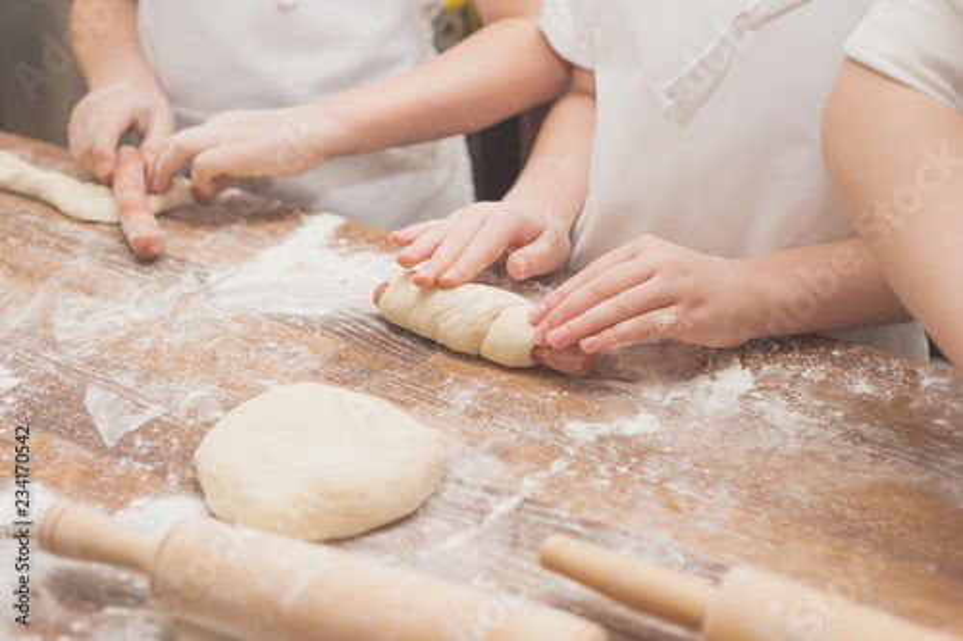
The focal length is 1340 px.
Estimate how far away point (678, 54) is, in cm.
92.6
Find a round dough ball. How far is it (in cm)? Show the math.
Position in the image: (318, 462)
Opposite edges: (195, 464), (443, 461)
Size in pixels = √((443 - 195)² + (464 - 461)²) = 248 px
True size ≈ 14.0 cm
Depth = focal length · true size / size in pixels = 1340 · 14.0 / 248 = 75.6 cm
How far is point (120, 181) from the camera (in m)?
1.08
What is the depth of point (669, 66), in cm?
93.2
